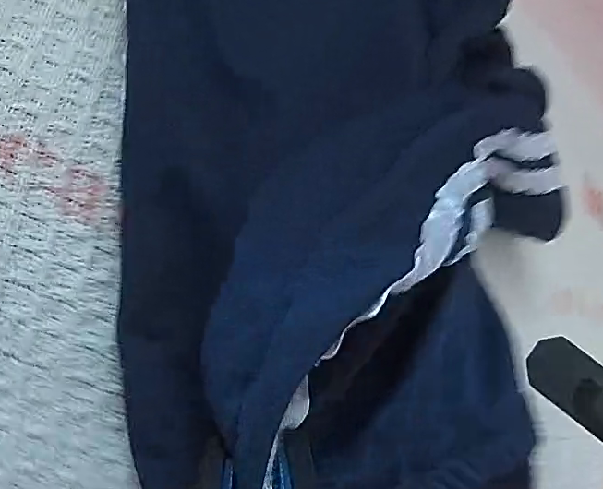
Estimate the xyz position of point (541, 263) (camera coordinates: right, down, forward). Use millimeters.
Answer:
(126, 7, 279)

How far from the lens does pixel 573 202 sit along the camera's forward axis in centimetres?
33.2

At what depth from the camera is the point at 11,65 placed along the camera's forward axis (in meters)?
0.115

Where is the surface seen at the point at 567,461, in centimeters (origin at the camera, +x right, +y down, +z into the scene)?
(15.3, 11.8, 27.9)

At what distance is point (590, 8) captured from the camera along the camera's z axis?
499mm

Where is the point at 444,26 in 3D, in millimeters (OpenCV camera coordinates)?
(57, -87, 208)

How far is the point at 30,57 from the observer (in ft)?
0.390

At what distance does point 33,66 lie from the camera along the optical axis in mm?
119

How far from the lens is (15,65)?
0.116 meters

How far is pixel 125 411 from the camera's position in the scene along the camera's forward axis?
122 mm

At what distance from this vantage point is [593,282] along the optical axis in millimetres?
334

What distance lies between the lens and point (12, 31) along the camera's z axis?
0.116 meters
